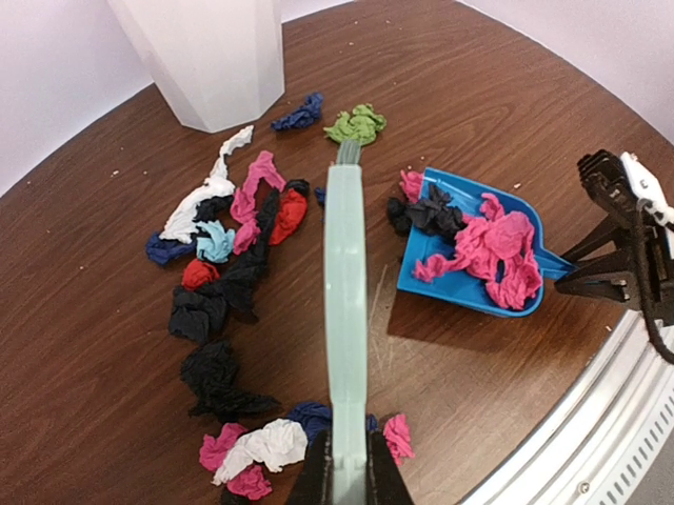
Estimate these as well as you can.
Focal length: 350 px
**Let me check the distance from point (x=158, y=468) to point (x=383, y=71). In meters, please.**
0.556 m

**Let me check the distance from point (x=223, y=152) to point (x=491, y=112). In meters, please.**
0.346 m

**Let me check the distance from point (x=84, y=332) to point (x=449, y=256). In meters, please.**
0.368 m

